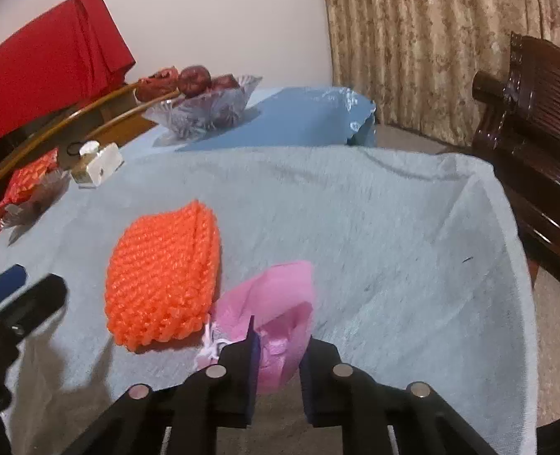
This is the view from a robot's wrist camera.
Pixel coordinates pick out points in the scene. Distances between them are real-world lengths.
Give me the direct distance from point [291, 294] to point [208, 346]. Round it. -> 0.06 metres.
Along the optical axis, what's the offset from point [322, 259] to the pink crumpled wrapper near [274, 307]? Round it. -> -0.07 metres.
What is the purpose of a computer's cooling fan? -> A cooling fan moves air through a computer to carry heat away from its components.
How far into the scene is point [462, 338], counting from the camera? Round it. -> 0.10 metres.
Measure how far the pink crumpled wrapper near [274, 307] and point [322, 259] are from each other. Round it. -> 0.08 metres.
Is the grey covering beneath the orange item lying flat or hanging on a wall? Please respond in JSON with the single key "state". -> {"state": "lying flat"}
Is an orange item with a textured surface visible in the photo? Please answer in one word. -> Yes
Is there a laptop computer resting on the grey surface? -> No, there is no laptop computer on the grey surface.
